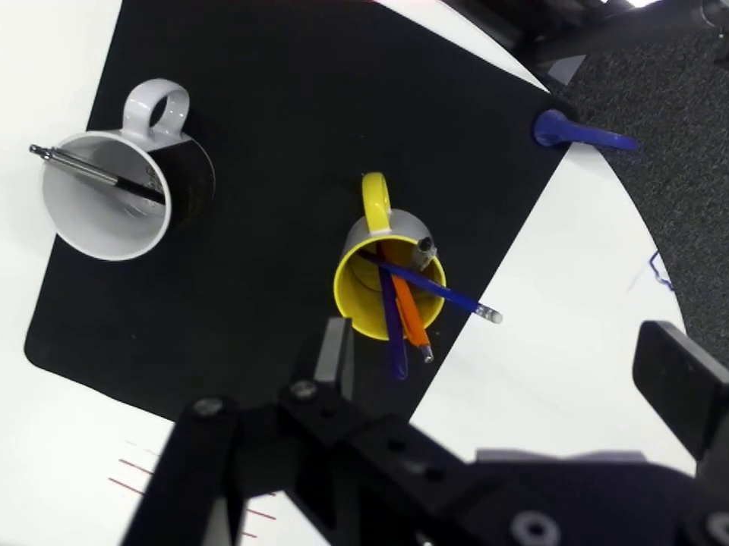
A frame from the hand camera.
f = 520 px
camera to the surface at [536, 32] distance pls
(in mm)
The camera sees the surface at [536, 32] at a depth of 991 millimetres.
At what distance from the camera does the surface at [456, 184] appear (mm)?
The estimated depth of the surface at [456, 184] from the camera is 447 millimetres.
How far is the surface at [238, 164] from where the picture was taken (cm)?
The z-distance from the camera to the surface at [238, 164] is 44.9 centimetres.
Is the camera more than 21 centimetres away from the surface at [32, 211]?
Yes
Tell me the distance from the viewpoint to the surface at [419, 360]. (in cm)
The camera is separated from the surface at [419, 360] by 50.3 centimetres.
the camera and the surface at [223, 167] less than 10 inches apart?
No
